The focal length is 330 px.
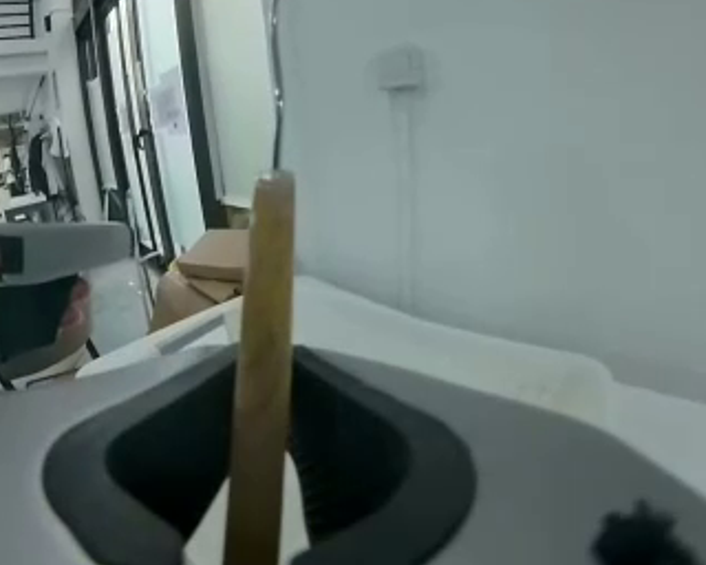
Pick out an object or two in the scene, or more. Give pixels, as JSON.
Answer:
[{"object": "hanger", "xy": [263, 365]}]

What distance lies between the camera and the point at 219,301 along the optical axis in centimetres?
85.3

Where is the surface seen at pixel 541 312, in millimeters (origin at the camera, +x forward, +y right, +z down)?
(655, 366, 70)

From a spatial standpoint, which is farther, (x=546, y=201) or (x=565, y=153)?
(x=546, y=201)

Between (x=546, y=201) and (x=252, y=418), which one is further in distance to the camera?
(x=546, y=201)

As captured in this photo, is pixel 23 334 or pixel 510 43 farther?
pixel 510 43

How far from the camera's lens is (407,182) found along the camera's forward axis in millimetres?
705

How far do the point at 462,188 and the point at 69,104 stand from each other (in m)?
3.78

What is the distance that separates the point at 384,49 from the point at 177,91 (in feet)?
4.95

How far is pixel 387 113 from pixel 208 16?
130.4 cm

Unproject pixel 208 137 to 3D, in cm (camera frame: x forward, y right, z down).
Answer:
(150.0, -73.9, -73.2)

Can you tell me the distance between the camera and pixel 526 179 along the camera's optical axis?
1.883ft

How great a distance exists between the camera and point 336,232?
0.88 metres

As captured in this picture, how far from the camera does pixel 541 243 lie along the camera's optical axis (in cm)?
60.8

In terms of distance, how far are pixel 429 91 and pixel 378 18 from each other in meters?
0.19

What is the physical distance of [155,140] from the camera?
1.84 m

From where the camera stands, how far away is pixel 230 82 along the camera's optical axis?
4.205ft

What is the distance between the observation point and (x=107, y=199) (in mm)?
2761
